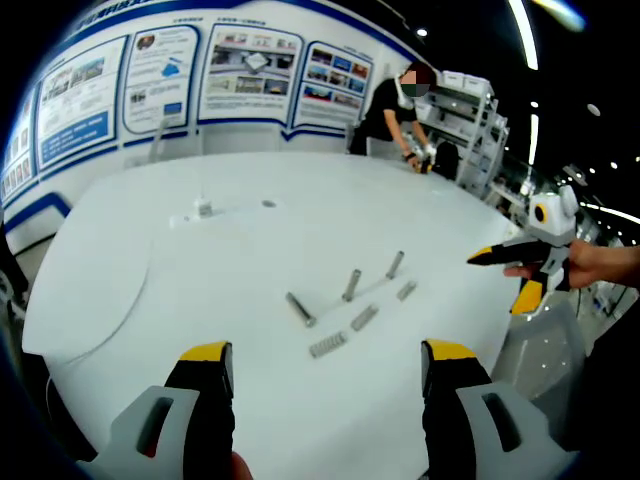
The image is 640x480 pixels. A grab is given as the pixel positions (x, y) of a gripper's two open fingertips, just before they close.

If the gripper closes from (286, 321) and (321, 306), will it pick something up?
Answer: Yes

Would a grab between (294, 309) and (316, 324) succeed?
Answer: No

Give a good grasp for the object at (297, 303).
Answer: [[288, 314], [307, 304]]

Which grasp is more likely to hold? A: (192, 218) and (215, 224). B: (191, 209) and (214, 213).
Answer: B

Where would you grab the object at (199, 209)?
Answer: [[191, 212], [215, 209]]

